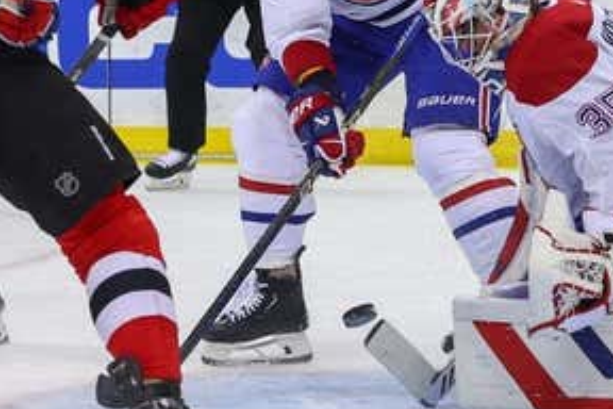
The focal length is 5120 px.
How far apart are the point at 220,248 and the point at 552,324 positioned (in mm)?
4565

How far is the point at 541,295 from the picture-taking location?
6.99 metres

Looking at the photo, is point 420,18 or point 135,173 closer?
point 135,173

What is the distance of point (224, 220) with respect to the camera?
495 inches

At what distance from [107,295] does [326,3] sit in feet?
7.10

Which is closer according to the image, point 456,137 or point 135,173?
point 135,173

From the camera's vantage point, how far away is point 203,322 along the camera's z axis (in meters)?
7.41

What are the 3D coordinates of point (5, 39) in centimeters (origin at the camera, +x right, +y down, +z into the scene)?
(-37, -20, 624)

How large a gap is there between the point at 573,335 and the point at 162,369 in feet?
3.53

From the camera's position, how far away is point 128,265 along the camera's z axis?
618 centimetres

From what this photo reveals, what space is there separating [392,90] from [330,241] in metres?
3.65

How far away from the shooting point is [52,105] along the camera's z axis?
6.26 m

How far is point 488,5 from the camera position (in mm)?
6814

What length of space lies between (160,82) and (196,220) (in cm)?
293

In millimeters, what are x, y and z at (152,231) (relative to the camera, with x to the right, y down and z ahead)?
(-189, 33, 6276)

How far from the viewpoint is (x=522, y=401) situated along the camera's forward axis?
7212 millimetres

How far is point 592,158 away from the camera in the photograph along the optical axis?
6.81m

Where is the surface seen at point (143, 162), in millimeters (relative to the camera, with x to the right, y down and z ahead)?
(-481, -123, 15126)

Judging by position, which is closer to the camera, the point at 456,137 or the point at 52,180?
the point at 52,180

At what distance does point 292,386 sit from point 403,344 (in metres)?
0.46

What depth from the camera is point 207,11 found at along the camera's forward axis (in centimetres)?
1409
